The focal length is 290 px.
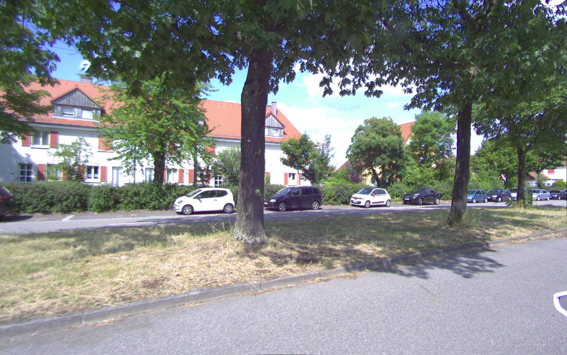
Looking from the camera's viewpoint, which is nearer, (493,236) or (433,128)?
(493,236)

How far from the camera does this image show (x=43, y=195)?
15165mm

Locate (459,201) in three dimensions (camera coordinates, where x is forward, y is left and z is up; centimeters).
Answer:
(840, -502, -61)

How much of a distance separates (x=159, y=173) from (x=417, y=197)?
21.9 m

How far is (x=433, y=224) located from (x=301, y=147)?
15.8 meters

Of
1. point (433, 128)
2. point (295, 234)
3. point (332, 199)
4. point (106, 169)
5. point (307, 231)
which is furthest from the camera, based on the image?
point (433, 128)

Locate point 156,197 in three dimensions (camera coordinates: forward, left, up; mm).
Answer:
(17775, 7929, -1048)

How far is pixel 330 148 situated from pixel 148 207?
14.9 metres

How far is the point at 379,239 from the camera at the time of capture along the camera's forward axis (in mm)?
6940

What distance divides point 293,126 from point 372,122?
34.6 feet

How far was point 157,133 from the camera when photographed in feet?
60.5

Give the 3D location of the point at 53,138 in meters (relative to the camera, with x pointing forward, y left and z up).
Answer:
(25.20, 20.11, 3.43)

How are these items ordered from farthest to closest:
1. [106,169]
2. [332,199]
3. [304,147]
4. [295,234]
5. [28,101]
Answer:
[106,169] > [332,199] > [304,147] > [28,101] > [295,234]

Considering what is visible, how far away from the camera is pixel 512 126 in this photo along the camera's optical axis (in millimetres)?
16512

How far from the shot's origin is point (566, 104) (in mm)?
14129

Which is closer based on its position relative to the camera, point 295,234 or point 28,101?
point 295,234

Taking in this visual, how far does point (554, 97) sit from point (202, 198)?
58.8 feet

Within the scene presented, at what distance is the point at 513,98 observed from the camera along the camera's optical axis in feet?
24.5

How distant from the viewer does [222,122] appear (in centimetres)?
3324

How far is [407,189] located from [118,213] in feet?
83.0

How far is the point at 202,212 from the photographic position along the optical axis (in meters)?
17.8

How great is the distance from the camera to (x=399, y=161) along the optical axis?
1167 inches
